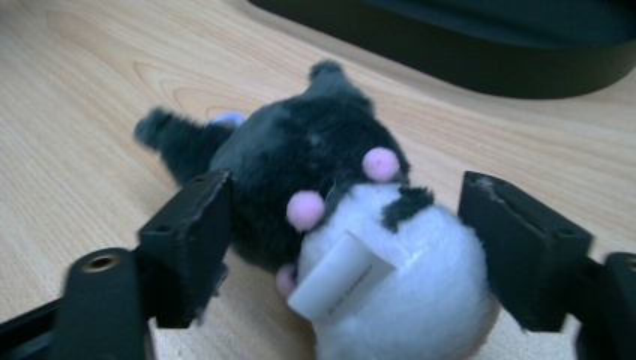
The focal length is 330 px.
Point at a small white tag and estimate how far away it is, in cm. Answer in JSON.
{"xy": [351, 269], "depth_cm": 6.7}
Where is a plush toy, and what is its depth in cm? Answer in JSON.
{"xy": [323, 171], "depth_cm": 8.2}
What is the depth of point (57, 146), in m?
0.171
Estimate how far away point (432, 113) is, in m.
0.166
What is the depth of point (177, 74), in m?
0.200
